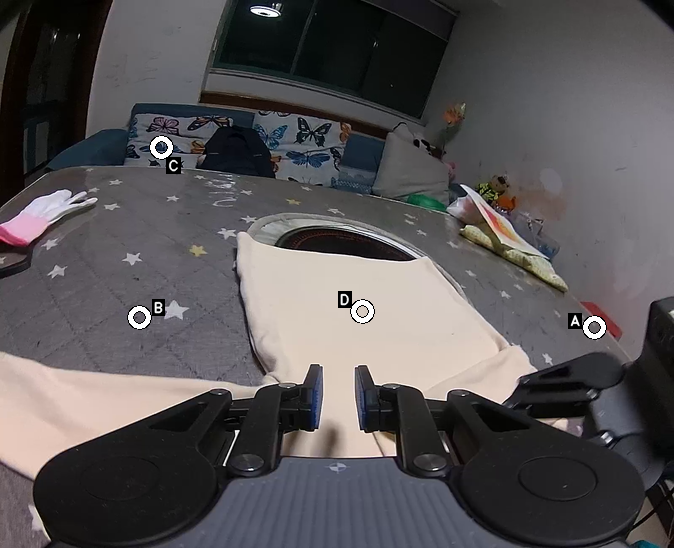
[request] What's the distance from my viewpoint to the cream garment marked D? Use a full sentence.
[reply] The distance between the camera and the cream garment marked D comes out to 31.3 centimetres.
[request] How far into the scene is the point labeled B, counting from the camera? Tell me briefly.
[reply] The point labeled B sits 21.9 centimetres from the camera.
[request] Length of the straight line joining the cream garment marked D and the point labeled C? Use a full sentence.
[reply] The real-world distance between the cream garment marked D and the point labeled C is approximately 166.3 centimetres.
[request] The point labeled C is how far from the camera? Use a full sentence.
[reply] The point labeled C is at a depth of 136.8 centimetres.
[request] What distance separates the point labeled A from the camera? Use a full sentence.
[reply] The distance between the lens and the point labeled A is 51.9 centimetres.
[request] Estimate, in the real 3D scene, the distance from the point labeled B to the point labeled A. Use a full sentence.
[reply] From the point labeled B to the point labeled A it is 78.7 centimetres.
